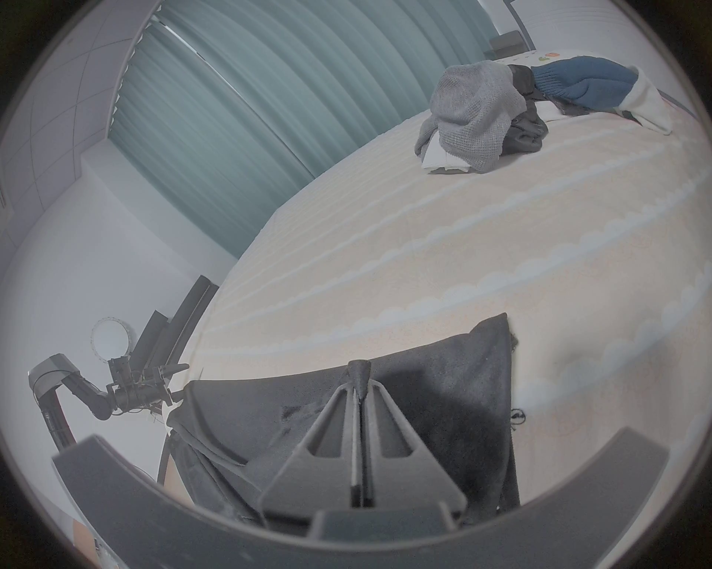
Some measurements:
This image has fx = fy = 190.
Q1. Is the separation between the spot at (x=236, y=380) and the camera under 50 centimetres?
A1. yes

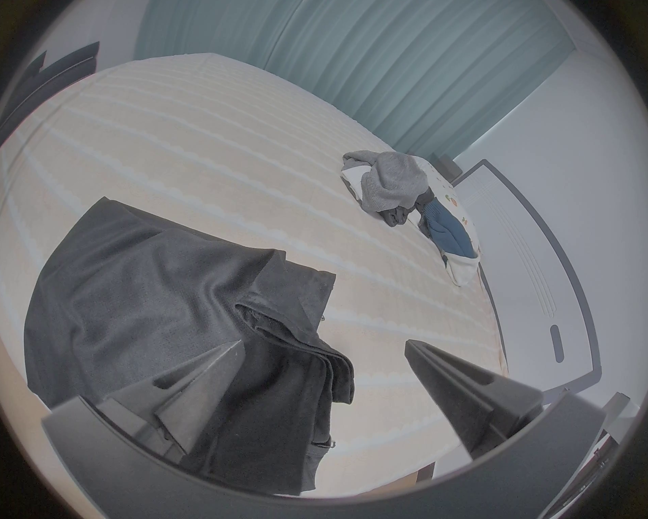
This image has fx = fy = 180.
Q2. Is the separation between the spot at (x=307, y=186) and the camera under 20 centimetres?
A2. no

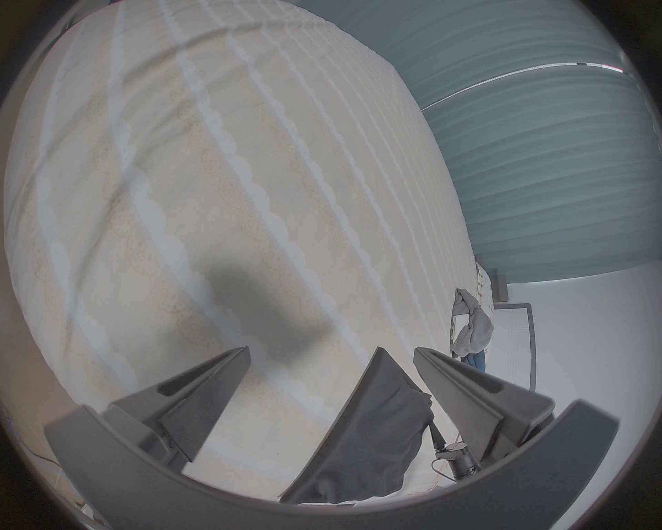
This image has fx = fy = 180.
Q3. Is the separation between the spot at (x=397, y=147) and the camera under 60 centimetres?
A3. yes

